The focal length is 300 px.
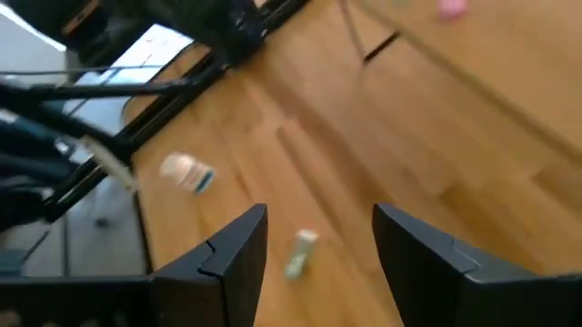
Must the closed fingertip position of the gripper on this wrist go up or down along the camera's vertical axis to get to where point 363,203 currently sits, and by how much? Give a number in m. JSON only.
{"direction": "down", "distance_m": 0.036}

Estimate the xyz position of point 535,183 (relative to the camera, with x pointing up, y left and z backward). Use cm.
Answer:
(-2.2, -27.1, -33.0)

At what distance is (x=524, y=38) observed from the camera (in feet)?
0.805

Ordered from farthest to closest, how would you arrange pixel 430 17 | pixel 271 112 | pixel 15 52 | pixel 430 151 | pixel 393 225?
pixel 15 52, pixel 271 112, pixel 430 151, pixel 430 17, pixel 393 225

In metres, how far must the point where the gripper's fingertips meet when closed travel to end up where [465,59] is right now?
0.235

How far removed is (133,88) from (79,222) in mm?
1679

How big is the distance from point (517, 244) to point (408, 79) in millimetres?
260

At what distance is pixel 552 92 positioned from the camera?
0.221m

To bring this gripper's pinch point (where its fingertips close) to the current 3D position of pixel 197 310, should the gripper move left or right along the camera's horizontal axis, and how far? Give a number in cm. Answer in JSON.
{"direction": "left", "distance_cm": 2.6}

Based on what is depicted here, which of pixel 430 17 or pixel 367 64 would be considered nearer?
pixel 430 17

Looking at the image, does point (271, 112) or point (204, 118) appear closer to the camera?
point (271, 112)

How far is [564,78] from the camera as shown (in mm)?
222

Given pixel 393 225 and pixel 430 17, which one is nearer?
pixel 393 225

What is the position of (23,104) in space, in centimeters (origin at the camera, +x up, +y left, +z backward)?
(10.1, 46.5, -49.4)

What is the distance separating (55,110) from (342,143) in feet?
1.727

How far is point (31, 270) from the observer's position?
183.1cm

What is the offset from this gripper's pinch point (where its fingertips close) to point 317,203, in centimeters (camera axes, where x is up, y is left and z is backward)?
(-4.1, -2.0, -32.2)

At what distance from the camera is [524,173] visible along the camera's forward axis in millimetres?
338

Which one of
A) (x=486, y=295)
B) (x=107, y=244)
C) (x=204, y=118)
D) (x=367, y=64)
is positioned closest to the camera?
(x=486, y=295)

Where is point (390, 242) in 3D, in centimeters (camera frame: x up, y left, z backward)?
(-2.4, -2.9, -9.0)

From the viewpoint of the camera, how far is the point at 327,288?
0.382m

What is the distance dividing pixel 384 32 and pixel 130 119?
0.600 metres

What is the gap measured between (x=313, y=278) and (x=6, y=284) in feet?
1.280

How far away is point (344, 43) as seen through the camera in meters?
0.524

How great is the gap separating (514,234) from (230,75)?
0.556 meters

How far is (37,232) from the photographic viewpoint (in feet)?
6.440

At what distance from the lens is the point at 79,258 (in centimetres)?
168.1
